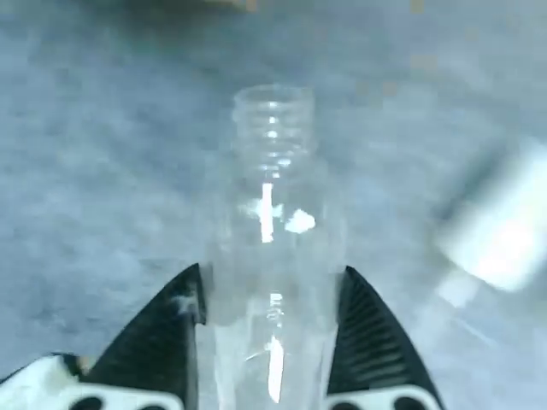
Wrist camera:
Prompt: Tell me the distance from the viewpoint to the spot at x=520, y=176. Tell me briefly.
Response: About 4.6 in from the camera.

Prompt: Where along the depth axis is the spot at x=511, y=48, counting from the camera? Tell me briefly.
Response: Close to 3.9 in.

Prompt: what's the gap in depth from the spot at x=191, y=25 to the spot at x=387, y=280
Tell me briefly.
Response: Around 1.5 in, I think.

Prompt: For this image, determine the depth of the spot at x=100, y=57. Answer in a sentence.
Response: The spot at x=100, y=57 sits about 4.4 in away.

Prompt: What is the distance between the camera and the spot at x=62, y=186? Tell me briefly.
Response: About 5.4 in from the camera.

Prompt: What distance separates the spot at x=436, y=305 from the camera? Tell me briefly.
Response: About 5.8 in from the camera.

